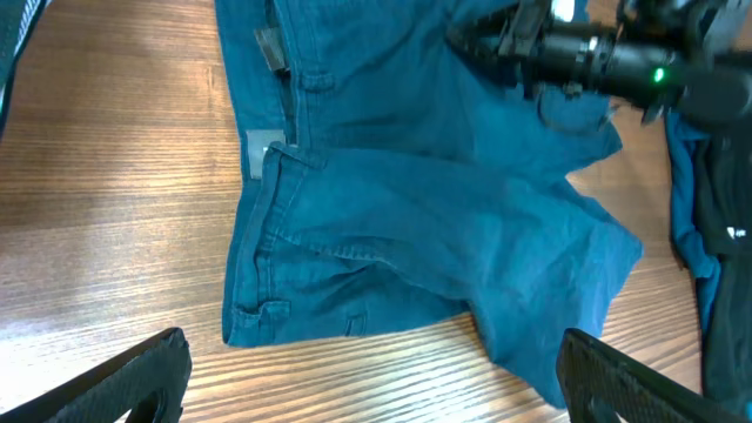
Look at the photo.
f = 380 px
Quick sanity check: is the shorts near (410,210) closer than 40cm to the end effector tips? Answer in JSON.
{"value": true}

